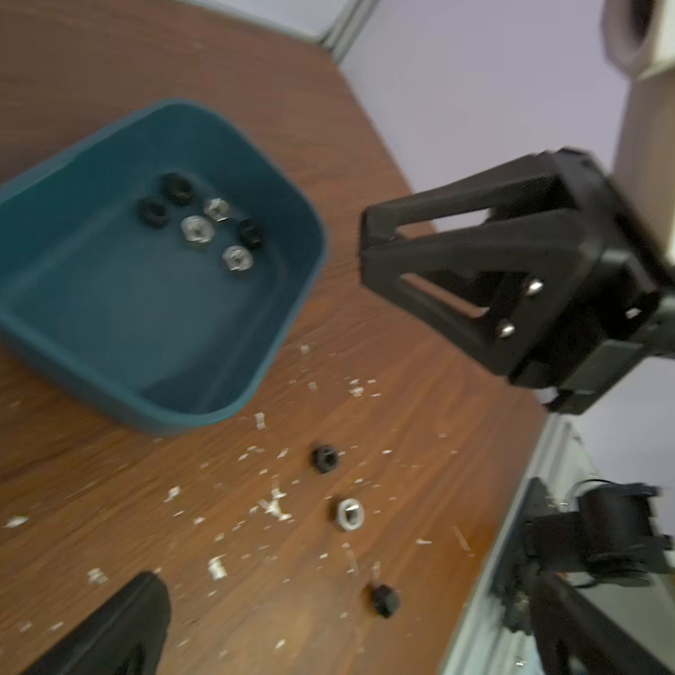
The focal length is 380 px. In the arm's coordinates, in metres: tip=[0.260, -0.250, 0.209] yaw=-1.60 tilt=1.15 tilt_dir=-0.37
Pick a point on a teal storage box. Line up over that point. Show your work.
Teal storage box: pixel (124, 310)
Where the gripper would land: (151, 608)
Offset right in the picture ≈ -0.064 m
Offset up in the picture ≈ 0.172 m
Picture right, in the arm's axes = (cos(yaw), sin(yaw)) = (cos(-1.60), sin(-1.60)) = (-0.029, -1.000)
Picture up, in the arm's axes = (-sin(yaw), cos(yaw)) = (1.000, -0.029)
Move = offset right * picture right + offset up * picture up = -0.064 * (-0.029, -1.000) + 0.172 * (1.000, -0.029) = (0.174, 0.059) m
New position = tip + move = (0.260, -0.250) + (0.174, 0.059) = (0.434, -0.191) m
Distance to move = sqrt(0.174^2 + 0.059^2) = 0.184 m
Lined up before the move (within 0.02 m)? 0.184 >= 0.02, so no
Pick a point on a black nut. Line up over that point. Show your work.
Black nut: pixel (326, 458)
Where the gripper would land: (151, 608)
Offset right in the picture ≈ 0.117 m
Offset up in the picture ≈ 0.107 m
Picture right, in the arm's axes = (cos(yaw), sin(yaw)) = (cos(-1.60), sin(-1.60)) = (-0.029, -1.000)
Picture up, in the arm's axes = (-sin(yaw), cos(yaw)) = (1.000, -0.029)
Move = offset right * picture right + offset up * picture up = 0.117 * (-0.029, -1.000) + 0.107 * (1.000, -0.029) = (0.104, -0.120) m
New position = tip + move = (0.260, -0.250) + (0.104, -0.120) = (0.364, -0.370) m
Distance to move = sqrt(0.104^2 + (-0.120)^2) = 0.159 m
Lined up before the move (within 0.02 m)? 0.159 >= 0.02, so no
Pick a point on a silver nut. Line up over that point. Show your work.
Silver nut: pixel (236, 256)
Where the gripper would land: (151, 608)
Offset right in the picture ≈ 0.004 m
Offset up in the picture ≈ 0.261 m
Picture right, in the arm's axes = (cos(yaw), sin(yaw)) = (cos(-1.60), sin(-1.60)) = (-0.029, -1.000)
Picture up, in the arm's axes = (-sin(yaw), cos(yaw)) = (1.000, -0.029)
Move = offset right * picture right + offset up * picture up = 0.004 * (-0.029, -1.000) + 0.261 * (1.000, -0.029) = (0.261, -0.012) m
New position = tip + move = (0.260, -0.250) + (0.261, -0.012) = (0.521, -0.262) m
Distance to move = sqrt(0.261^2 + (-0.012)^2) = 0.261 m
Lined up before the move (within 0.02 m)? 0.261 >= 0.02, so no
